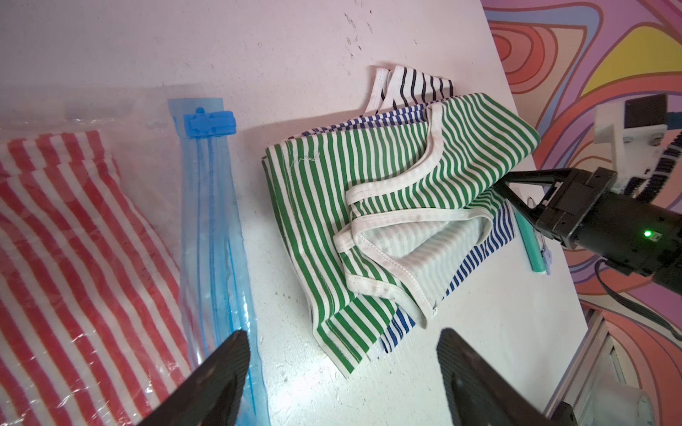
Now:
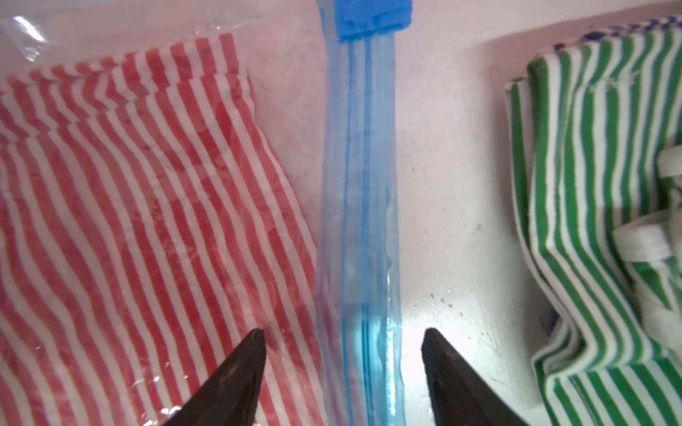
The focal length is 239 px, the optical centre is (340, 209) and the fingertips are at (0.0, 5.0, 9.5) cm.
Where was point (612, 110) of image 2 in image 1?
[314, 172]
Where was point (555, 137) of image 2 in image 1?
[285, 190]
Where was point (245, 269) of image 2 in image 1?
[118, 305]
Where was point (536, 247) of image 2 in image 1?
[292, 254]
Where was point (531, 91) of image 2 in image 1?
[269, 164]
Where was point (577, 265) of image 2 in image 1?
[315, 261]
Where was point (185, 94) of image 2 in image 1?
[52, 175]
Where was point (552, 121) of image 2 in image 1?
[280, 181]
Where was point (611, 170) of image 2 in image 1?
[323, 203]
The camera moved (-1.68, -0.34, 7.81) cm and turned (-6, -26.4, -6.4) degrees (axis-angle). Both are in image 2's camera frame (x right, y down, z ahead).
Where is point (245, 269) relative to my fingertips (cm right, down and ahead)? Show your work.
Same point in image 1: (118, 305)
Lens distortion: small, but non-square pixels can throw off triangulation
Estimated depth ≈ 12.0 cm
Right of the camera = (x - centre x) · depth / focal length = (245 - 340) · 12.0 / 239 = -4.8 cm
Down from the camera = (y - centre y) · depth / focal length = (269 - 209) · 12.0 / 239 = 3.0 cm
Offset = (right, down, depth) - fingertips = (-4.8, 3.0, 12.0) - (0.0, 5.0, 9.5) = (-4.8, -2.0, 2.5) cm
Is that point where the fingertips would close? no
